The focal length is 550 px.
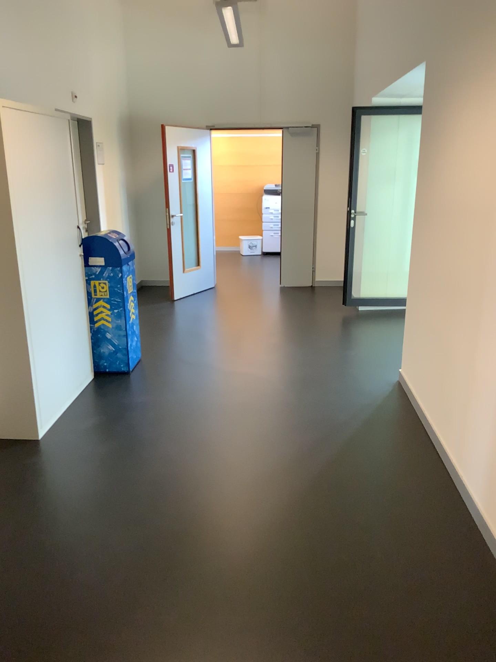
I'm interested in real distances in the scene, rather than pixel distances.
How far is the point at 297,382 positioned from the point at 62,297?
1.77m

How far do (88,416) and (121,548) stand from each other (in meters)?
1.39

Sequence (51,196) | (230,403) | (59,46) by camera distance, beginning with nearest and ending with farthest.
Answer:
(51,196) < (230,403) < (59,46)

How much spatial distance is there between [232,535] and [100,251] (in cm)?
245

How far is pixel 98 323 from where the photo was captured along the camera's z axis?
4.18 metres

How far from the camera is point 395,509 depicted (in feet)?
8.46

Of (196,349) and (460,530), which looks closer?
(460,530)

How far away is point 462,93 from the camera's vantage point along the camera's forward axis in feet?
8.86

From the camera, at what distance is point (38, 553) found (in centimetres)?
231

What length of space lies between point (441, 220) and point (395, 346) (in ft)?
6.44

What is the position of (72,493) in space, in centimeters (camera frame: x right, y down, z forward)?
(-88, 82, 273)

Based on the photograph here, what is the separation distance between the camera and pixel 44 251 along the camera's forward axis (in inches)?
130

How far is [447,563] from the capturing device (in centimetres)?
223

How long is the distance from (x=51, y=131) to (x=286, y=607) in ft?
9.67

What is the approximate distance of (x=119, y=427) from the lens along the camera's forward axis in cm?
343

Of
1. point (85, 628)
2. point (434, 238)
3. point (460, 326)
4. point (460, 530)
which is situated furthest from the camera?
point (434, 238)

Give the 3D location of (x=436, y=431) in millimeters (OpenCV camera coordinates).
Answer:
(1035, 567, 3029)

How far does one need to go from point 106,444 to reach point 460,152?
2.49 m

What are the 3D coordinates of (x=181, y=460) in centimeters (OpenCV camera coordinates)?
(-38, 72, 302)

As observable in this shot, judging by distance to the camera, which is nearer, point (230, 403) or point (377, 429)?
point (377, 429)

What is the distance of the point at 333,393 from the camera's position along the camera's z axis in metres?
3.89

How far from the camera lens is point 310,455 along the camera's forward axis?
120 inches

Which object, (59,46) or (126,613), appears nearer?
(126,613)
